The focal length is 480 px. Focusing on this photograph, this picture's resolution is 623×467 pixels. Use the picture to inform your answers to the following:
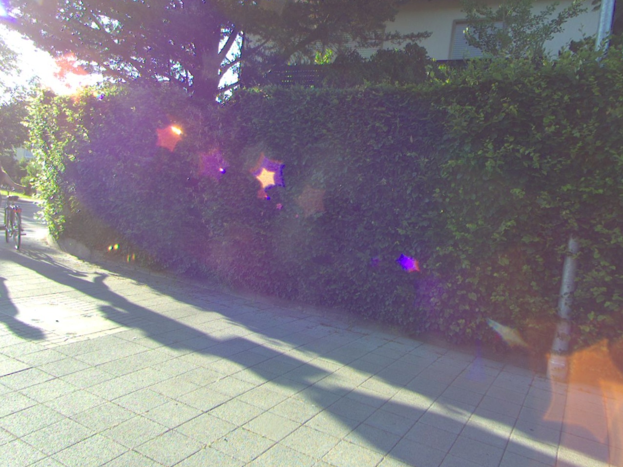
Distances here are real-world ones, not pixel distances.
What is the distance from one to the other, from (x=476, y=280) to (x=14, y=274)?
6.27 metres

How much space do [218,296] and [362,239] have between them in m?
2.30

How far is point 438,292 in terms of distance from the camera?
17.7 ft

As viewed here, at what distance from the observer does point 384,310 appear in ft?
19.1

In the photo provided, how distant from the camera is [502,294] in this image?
5.04 m

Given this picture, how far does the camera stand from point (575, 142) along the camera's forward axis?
15.3 feet

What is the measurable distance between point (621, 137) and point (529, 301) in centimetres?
170

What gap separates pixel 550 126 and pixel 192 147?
4752mm

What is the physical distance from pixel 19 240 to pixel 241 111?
506 centimetres

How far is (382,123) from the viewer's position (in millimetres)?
5598

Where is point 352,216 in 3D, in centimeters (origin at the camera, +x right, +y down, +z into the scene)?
(51, -20, 585)

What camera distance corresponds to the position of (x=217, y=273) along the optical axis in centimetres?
708

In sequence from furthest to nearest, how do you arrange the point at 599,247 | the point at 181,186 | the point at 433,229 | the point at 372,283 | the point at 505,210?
the point at 181,186, the point at 372,283, the point at 433,229, the point at 505,210, the point at 599,247

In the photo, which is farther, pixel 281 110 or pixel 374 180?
pixel 281 110

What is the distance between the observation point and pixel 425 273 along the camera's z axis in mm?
5500

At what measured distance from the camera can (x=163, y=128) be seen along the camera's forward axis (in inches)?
283

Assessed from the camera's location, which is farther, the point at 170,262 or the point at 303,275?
the point at 170,262

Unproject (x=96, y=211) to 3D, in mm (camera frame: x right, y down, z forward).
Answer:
(-3692, -361, 8296)

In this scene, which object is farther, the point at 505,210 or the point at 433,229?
the point at 433,229

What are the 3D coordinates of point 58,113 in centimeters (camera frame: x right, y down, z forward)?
(-462, -211, 881)

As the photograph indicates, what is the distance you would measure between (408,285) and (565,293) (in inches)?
64.6

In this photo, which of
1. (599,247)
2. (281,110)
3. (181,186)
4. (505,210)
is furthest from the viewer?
(181,186)

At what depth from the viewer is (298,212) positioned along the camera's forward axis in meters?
6.21
